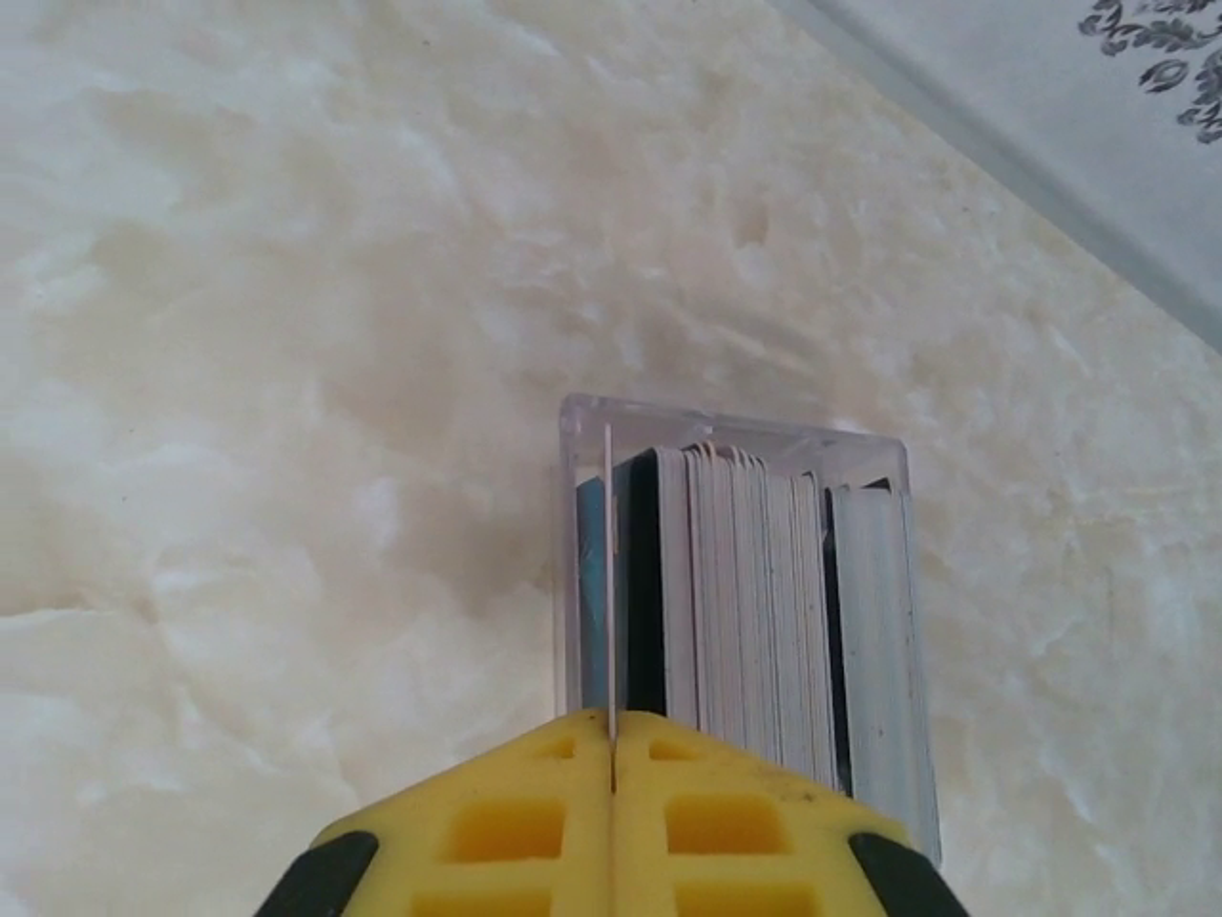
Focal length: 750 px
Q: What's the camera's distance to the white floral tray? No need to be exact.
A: 12 inches.
